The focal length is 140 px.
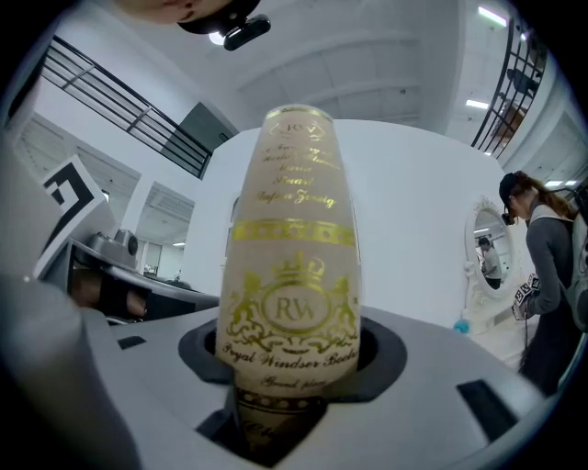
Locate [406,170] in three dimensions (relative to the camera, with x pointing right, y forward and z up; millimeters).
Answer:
(853, 825, 473)

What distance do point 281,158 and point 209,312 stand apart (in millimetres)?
103

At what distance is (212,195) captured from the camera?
5.855 feet

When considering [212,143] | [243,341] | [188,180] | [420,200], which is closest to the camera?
[243,341]

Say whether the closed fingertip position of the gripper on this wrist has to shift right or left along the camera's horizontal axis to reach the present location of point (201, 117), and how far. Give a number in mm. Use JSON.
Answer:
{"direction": "left", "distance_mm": 2507}

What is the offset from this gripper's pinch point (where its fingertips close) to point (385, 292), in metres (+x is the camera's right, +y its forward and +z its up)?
(0.506, 0.534, -0.272)

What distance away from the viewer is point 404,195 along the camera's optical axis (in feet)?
2.534

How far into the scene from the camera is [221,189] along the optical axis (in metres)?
1.702

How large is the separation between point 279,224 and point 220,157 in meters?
2.917

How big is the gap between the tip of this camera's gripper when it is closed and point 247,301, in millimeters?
61

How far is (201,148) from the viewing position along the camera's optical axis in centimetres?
231.4

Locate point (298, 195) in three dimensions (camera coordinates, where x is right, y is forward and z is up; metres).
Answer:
(0.002, 0.066, 0.018)

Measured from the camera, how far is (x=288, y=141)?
0.077 metres

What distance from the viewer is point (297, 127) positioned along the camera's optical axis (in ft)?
0.266

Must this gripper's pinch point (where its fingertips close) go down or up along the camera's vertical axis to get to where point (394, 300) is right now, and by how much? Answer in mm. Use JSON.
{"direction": "down", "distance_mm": 311}

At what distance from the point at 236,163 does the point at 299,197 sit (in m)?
2.131

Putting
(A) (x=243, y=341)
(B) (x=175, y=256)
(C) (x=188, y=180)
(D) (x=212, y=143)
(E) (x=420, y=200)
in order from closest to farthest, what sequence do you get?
(A) (x=243, y=341), (E) (x=420, y=200), (C) (x=188, y=180), (B) (x=175, y=256), (D) (x=212, y=143)

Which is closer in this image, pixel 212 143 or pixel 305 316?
pixel 305 316

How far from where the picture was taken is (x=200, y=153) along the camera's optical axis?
2.414 m

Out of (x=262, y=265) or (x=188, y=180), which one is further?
(x=188, y=180)

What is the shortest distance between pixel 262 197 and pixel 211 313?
0.077m

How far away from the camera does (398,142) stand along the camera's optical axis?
36.51 inches

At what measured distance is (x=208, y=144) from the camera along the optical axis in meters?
3.223

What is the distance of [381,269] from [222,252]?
1.130 metres

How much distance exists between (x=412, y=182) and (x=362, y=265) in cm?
73.2

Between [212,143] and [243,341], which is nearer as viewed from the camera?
[243,341]

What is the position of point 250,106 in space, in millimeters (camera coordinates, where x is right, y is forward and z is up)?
(-1028, 2532, 2987)
